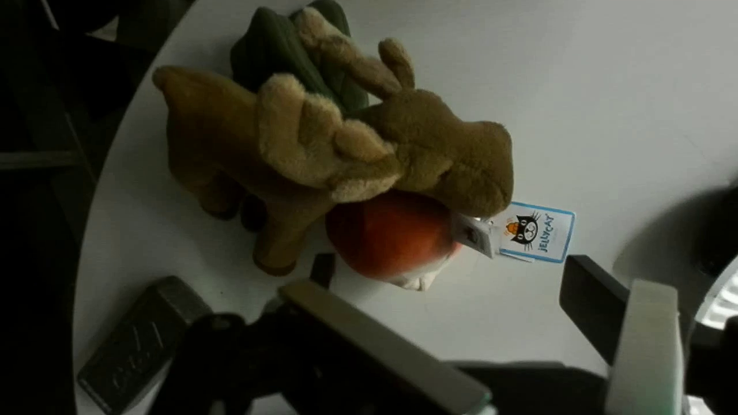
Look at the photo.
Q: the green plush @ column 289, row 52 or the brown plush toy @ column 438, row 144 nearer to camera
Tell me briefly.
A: The closer one is the brown plush toy.
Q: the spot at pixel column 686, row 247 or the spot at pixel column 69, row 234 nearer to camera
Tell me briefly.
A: The closer one is the spot at pixel column 686, row 247.
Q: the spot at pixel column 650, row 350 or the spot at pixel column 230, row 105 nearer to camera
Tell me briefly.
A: The closer one is the spot at pixel column 650, row 350.
